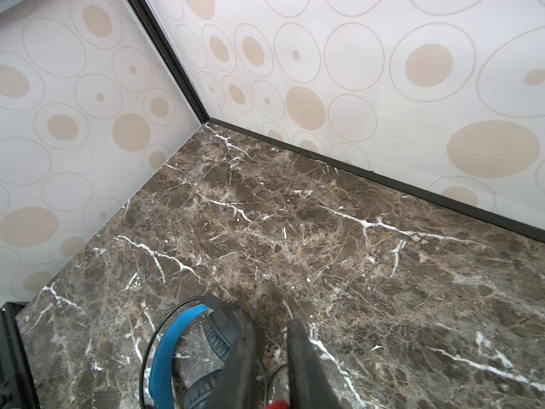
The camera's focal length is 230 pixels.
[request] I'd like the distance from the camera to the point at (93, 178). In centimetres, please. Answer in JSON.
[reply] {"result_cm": 64.3}
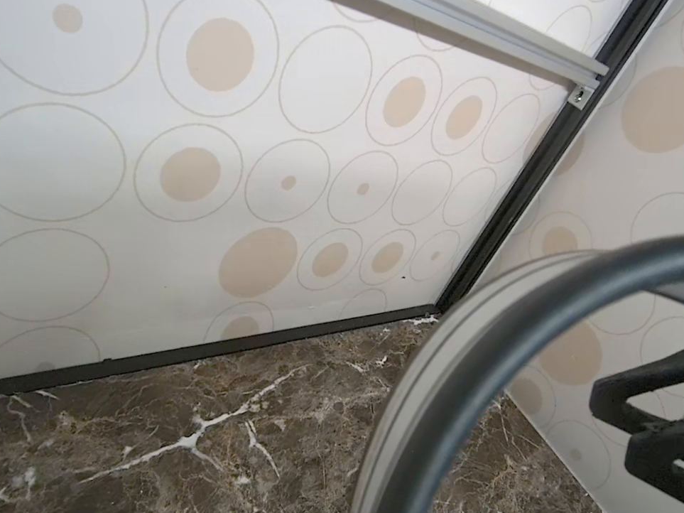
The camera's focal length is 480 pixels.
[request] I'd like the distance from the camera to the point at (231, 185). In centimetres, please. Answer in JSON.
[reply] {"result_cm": 50.3}
